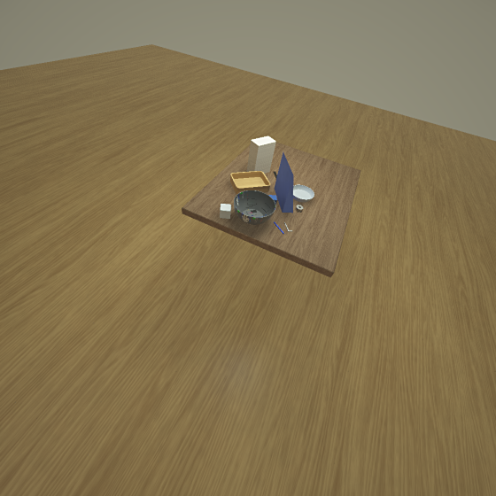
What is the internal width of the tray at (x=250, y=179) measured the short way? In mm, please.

97 millimeters

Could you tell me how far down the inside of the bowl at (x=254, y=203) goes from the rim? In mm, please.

61 millimeters

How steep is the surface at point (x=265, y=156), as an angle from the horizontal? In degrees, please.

90 deg

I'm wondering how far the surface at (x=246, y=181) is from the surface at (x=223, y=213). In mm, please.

250 millimeters

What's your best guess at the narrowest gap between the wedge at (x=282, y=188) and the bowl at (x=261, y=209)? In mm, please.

48 millimeters

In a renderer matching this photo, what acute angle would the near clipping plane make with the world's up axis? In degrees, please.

49 deg

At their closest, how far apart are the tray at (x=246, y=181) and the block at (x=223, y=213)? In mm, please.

109 millimeters

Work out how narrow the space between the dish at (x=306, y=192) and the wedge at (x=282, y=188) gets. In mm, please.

16 millimeters

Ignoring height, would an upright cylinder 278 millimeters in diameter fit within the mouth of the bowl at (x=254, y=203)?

no

